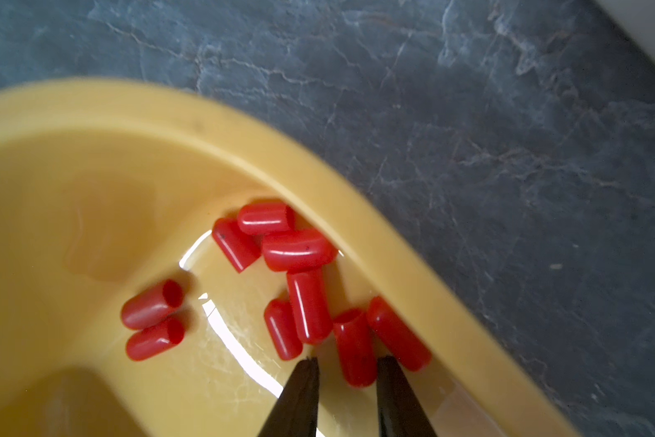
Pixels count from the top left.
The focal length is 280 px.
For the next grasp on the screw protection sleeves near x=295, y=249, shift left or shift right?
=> left
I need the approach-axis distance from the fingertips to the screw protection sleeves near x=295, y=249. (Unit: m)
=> 0.01
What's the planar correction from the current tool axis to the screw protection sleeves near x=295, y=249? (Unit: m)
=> 0.02 left / 0.04 up
